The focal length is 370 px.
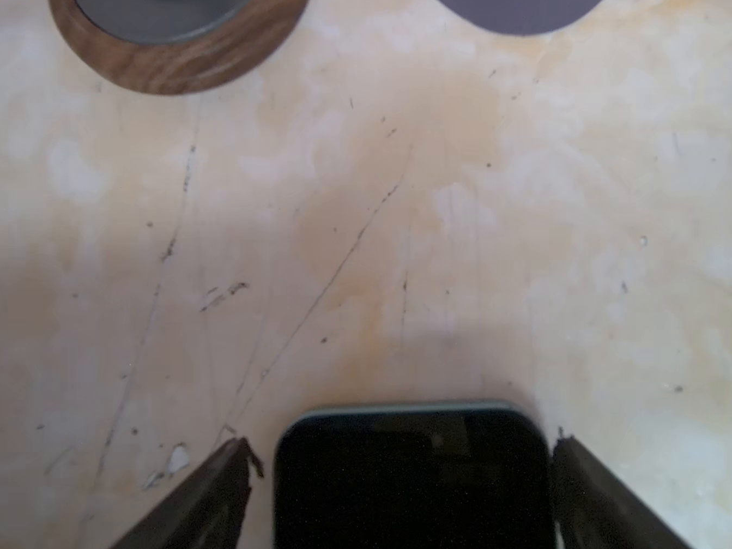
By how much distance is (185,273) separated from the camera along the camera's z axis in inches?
4.75

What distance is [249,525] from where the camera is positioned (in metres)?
0.109

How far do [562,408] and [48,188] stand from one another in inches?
6.89

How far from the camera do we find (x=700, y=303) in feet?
0.334

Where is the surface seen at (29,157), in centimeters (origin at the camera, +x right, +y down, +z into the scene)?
(-11.3, -3.7, 13.2)

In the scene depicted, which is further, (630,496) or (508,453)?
(508,453)

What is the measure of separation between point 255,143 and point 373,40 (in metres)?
0.053

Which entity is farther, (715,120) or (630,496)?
(715,120)

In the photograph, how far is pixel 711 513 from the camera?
3.74 inches

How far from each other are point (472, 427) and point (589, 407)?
35 mm

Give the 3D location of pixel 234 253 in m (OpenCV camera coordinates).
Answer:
(-0.041, -0.007, 0.120)

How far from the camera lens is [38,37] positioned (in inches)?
5.45

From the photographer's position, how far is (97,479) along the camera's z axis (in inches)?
4.55

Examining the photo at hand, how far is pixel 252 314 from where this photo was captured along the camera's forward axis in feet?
0.383

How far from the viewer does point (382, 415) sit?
0.346 feet

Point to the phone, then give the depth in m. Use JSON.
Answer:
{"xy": [412, 495], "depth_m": 0.101}

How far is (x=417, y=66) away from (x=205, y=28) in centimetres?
7.0

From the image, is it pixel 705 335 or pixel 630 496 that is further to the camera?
pixel 705 335
